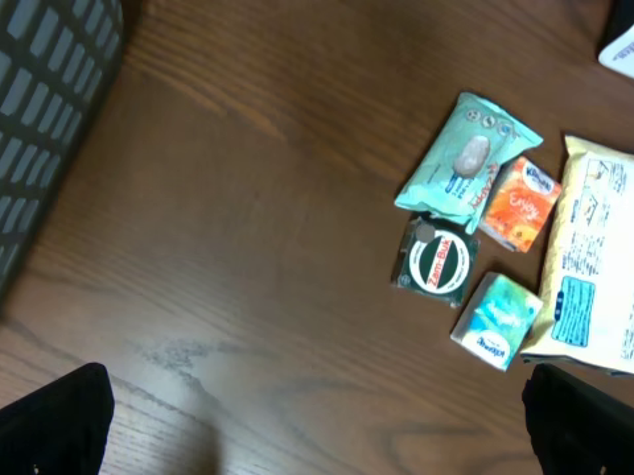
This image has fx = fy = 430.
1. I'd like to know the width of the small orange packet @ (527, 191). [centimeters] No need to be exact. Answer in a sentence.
Side to side, the width of the small orange packet @ (527, 191) is about 6 cm.
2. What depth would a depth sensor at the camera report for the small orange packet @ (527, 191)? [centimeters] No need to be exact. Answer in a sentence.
The distance from the camera to the small orange packet @ (527, 191) is 38 cm.
